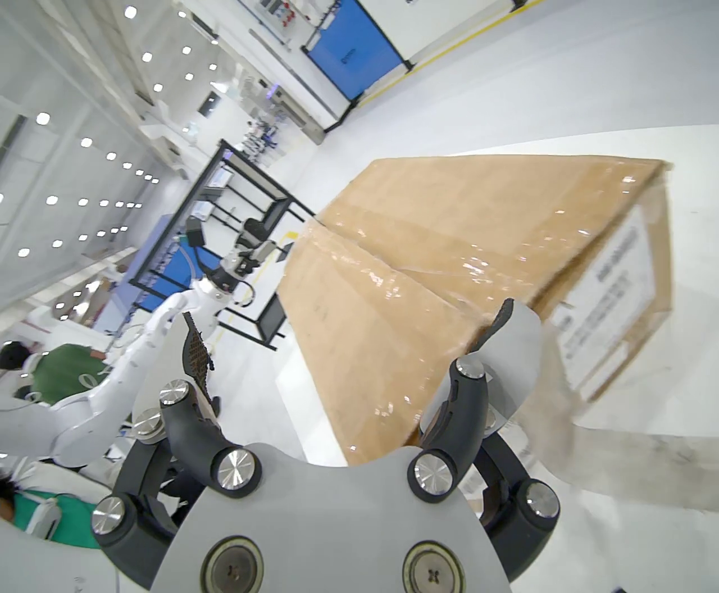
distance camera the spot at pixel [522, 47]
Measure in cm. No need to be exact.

161 cm

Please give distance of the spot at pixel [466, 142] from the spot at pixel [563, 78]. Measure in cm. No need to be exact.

56 cm

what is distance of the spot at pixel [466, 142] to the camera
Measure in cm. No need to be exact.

161 cm

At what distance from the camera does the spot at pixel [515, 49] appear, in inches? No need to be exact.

65 in

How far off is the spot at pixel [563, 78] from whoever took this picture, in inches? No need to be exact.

48 in

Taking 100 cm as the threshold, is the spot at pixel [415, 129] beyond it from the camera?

yes

